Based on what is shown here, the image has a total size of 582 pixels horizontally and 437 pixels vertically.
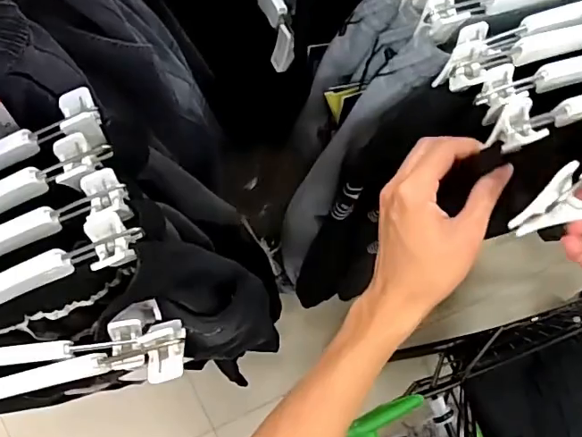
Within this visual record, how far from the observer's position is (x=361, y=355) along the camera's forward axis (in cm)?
37.3

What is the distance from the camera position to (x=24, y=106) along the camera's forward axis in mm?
360

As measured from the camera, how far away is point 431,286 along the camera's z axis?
14.46 inches

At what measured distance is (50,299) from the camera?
1.264 ft

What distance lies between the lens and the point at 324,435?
1.200 feet

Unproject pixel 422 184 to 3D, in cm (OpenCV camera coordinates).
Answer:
(8.9, -2.5, 37.1)

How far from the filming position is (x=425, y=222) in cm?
36.4

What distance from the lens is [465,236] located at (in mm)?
368

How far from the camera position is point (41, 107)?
0.361 m

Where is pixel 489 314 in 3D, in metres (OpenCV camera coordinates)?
(0.571, 0.270, 1.485)

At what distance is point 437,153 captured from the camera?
14.87 inches

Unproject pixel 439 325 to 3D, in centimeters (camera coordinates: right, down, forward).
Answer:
(40.7, 29.2, 144.6)
